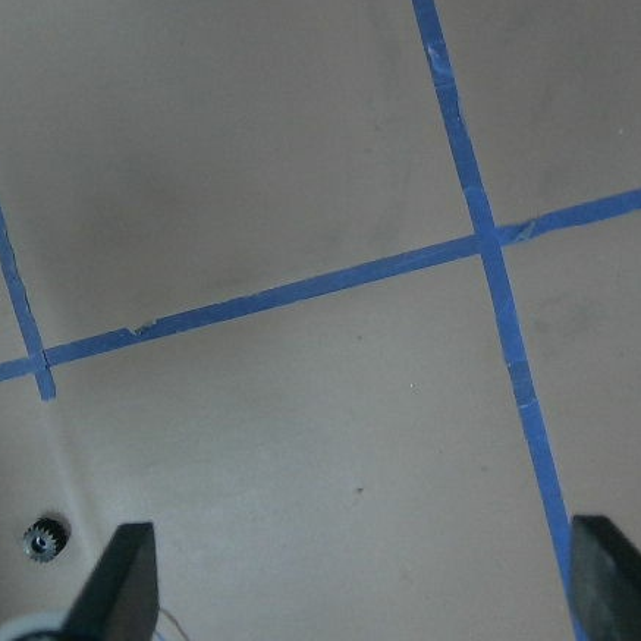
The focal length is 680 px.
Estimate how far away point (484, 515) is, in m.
0.35
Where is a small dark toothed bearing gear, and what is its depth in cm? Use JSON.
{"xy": [46, 537], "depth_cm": 38.1}
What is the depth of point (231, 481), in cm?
36.5
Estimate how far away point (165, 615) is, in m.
0.38
